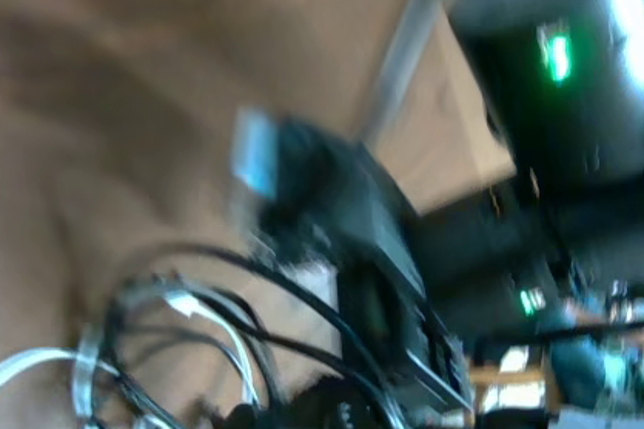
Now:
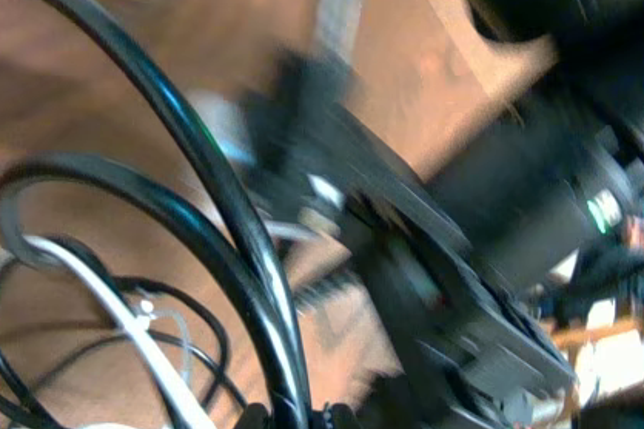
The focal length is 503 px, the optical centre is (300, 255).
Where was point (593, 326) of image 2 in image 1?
[506, 369]
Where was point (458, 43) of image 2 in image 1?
[452, 82]
